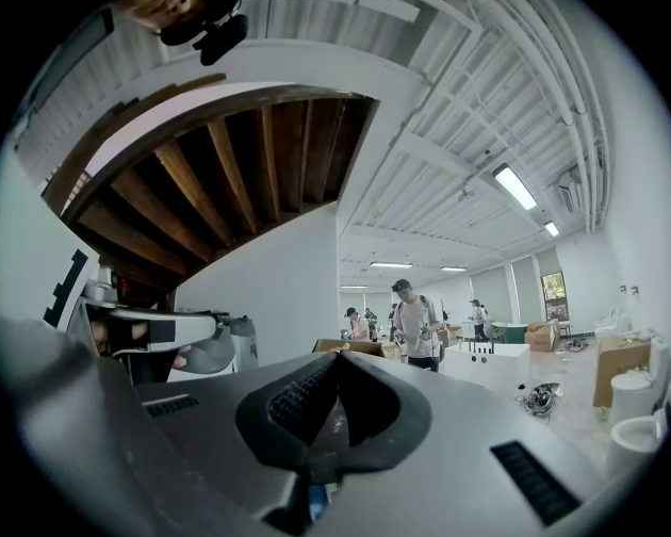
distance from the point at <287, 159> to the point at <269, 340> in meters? 1.74 m
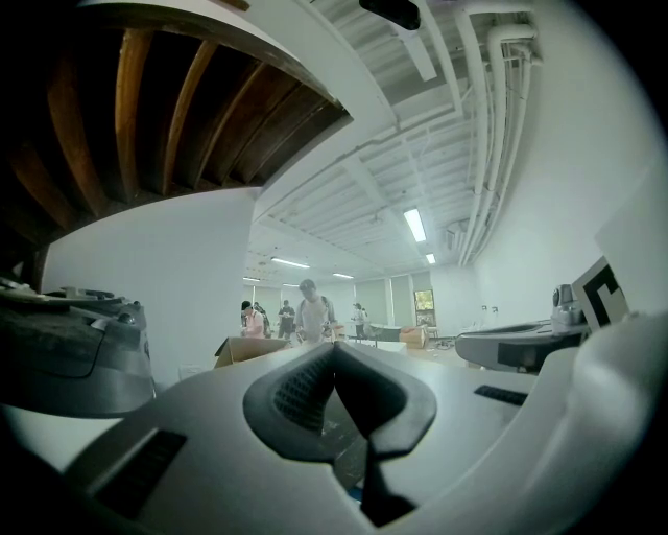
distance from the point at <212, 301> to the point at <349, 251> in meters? 3.53 m
